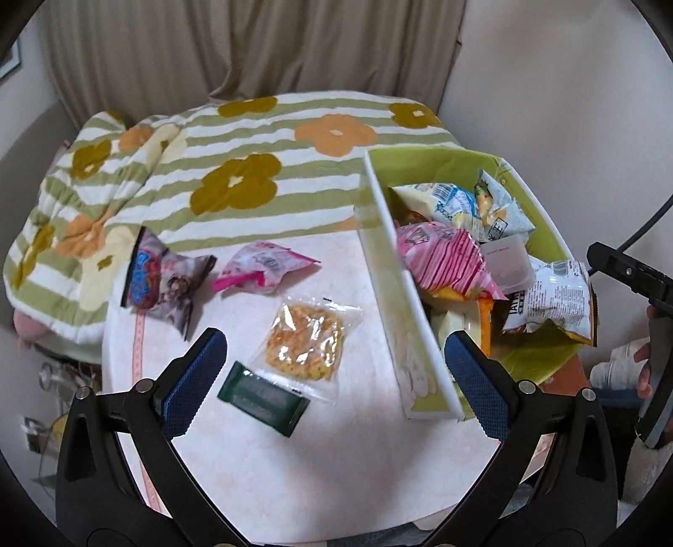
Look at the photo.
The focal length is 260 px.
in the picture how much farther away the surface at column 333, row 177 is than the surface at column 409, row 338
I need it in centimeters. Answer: 51.8 centimetres
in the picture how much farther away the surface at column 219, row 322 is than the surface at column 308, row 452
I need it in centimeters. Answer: 7.4 centimetres
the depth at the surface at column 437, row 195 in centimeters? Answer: 30.2 centimetres
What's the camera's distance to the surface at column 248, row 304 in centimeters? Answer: 31.5 centimetres
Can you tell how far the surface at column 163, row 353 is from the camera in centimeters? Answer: 26.5 centimetres
